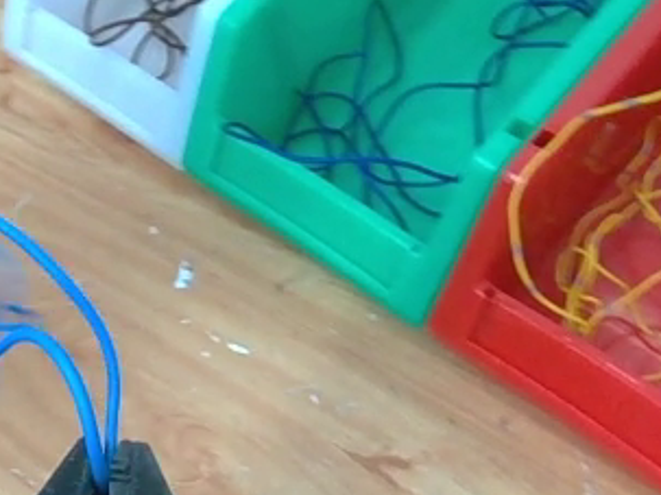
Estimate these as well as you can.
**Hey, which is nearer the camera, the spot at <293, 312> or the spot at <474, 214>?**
The spot at <474, 214>.

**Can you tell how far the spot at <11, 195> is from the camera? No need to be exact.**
43 centimetres.

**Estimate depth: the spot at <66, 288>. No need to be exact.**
40 centimetres.

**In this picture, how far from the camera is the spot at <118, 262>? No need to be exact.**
40 centimetres.

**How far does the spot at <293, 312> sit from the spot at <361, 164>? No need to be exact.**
7 centimetres.

